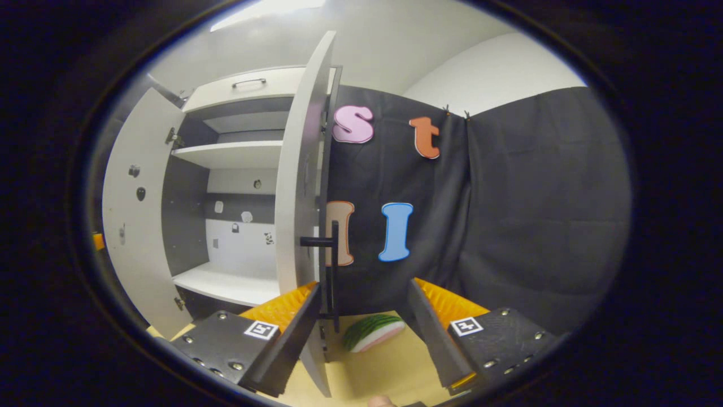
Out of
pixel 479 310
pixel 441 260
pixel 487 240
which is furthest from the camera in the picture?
pixel 441 260

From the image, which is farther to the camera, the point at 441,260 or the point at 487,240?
the point at 441,260

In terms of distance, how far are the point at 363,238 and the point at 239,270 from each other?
0.514 m

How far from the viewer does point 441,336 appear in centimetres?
6.3

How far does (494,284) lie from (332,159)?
96.1cm

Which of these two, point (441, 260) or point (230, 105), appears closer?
point (230, 105)

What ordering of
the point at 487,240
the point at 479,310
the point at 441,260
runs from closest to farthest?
1. the point at 479,310
2. the point at 487,240
3. the point at 441,260

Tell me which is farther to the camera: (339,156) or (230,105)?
(339,156)

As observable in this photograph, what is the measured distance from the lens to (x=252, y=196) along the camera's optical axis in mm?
554

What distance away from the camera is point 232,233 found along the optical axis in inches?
20.81

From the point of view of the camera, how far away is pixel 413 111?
816mm

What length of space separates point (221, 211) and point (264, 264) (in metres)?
0.271

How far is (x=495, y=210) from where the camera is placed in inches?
27.08

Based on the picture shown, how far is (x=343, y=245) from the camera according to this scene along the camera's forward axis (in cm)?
69.2

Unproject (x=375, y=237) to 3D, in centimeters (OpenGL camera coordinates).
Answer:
(5.8, -14.0, -73.5)

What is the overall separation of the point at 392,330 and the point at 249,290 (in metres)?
0.537

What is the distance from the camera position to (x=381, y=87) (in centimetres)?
200.8

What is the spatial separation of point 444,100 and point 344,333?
1.960m

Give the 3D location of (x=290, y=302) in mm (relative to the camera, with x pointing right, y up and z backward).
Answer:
(-50, -76, -103)

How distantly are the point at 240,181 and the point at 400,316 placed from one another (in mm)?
1001

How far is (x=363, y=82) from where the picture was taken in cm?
189.6

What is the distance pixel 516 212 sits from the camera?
22.84 inches

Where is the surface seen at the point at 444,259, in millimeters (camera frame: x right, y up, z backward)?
(421, -299, -818)
